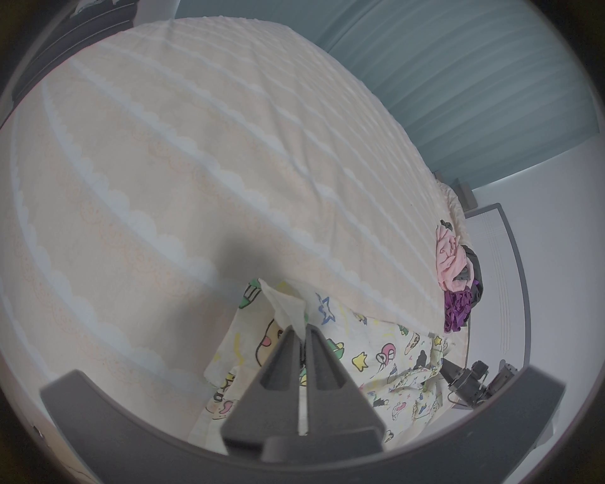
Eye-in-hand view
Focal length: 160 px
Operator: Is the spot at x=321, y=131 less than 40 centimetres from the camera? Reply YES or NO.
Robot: YES.
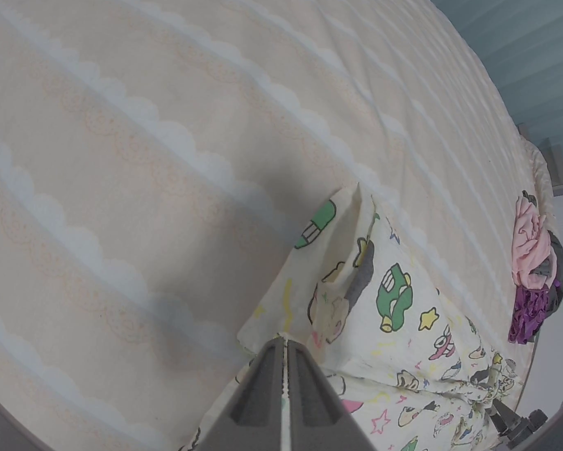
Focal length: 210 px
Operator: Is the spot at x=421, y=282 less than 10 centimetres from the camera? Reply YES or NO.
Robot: NO.
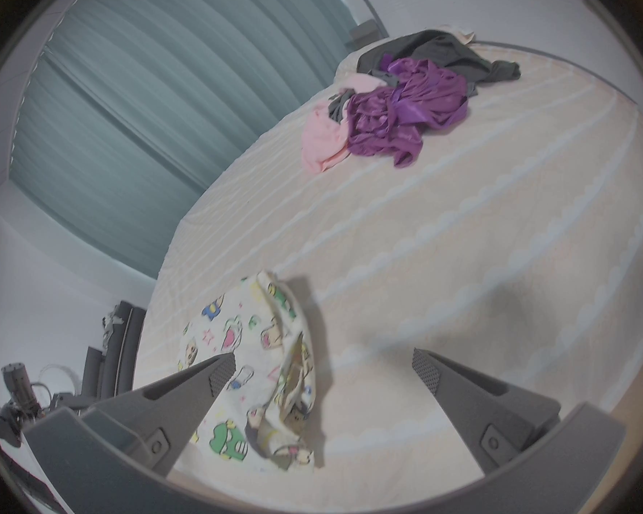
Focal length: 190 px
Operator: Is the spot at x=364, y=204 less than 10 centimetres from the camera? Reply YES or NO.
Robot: NO.
